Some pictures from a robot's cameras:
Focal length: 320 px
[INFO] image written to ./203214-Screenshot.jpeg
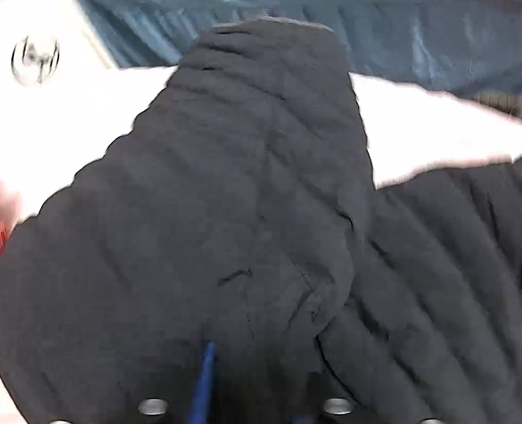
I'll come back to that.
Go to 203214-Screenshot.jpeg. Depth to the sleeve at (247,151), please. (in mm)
151 millimetres.
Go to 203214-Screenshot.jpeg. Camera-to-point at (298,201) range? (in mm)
138 millimetres.
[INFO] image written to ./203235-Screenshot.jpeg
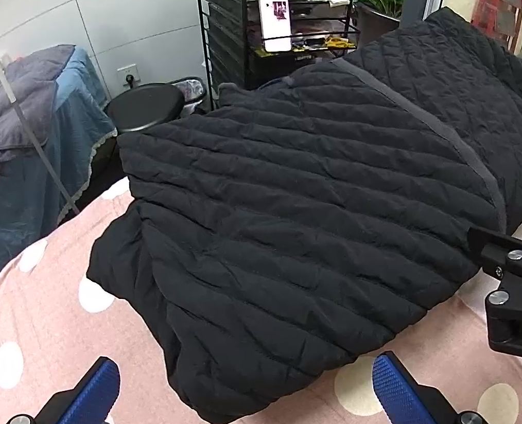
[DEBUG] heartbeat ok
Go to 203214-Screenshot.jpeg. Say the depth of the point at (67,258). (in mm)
130 millimetres.
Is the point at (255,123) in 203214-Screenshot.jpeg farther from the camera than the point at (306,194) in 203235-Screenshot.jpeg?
No.
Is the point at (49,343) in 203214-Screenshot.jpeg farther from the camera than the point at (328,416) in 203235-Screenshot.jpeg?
No.
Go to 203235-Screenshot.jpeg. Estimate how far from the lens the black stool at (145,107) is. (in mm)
1009 millimetres.
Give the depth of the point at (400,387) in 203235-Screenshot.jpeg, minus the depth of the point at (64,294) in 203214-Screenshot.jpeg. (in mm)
-45 millimetres.
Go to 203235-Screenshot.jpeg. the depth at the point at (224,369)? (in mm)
138 millimetres.
